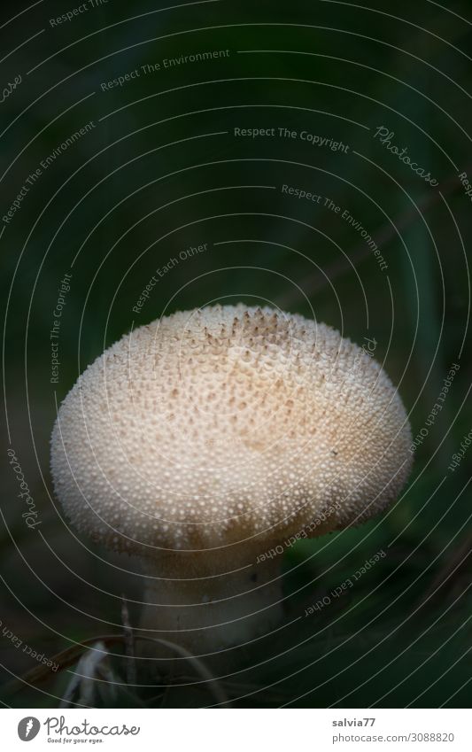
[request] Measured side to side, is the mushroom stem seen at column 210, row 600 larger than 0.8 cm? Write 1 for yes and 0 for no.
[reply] 1
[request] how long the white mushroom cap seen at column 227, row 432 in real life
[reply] 4.7 cm.
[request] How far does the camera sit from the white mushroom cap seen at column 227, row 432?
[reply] 14.7 cm.
